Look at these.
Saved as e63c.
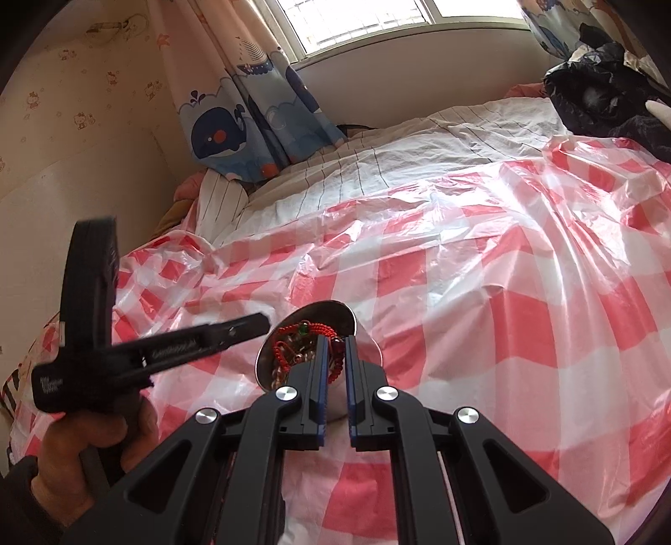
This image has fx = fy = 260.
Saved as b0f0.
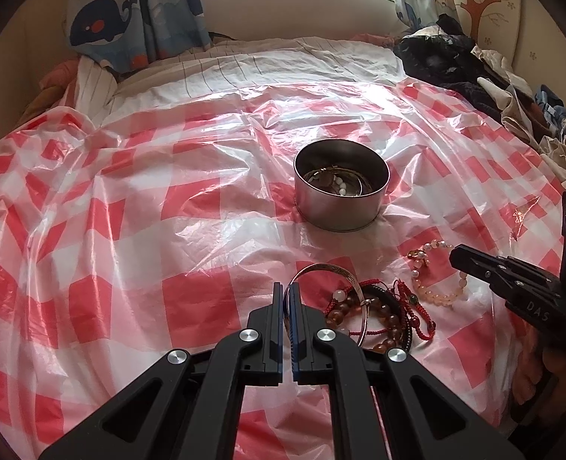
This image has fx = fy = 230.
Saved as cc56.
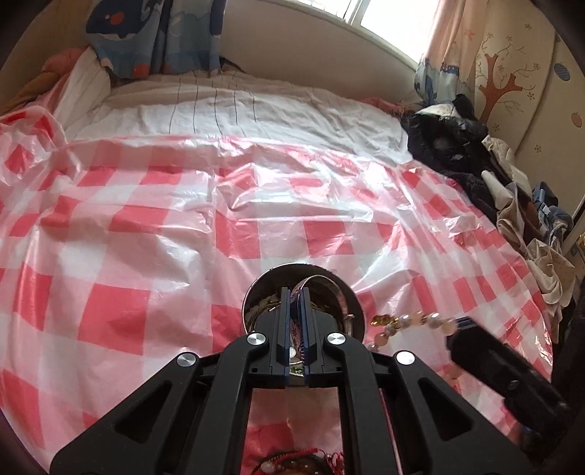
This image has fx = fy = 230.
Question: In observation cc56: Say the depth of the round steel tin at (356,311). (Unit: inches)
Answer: 6.9 inches.

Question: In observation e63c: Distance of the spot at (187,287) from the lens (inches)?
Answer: 21.1 inches.

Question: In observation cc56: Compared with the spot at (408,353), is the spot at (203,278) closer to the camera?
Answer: No.

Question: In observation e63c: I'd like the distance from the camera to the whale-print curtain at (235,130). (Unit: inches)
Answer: 31.6 inches.

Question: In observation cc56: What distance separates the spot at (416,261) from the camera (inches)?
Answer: 10.3 inches.

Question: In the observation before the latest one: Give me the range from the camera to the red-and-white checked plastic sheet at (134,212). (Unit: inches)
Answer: 7.9 inches.

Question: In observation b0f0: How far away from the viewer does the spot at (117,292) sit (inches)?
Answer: 6.0 inches.

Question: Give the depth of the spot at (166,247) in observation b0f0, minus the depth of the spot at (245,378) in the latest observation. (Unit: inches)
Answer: 4.5 inches.

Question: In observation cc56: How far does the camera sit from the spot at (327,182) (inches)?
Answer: 14.8 inches.

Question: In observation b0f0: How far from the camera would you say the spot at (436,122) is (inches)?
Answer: 15.3 inches.

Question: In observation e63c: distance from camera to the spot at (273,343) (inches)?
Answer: 8.9 inches.

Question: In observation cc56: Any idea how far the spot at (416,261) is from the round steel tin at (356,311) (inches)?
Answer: 5.7 inches.

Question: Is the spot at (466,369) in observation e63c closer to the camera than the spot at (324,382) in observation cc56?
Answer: No.

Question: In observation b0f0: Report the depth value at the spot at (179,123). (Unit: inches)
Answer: 13.9 inches.

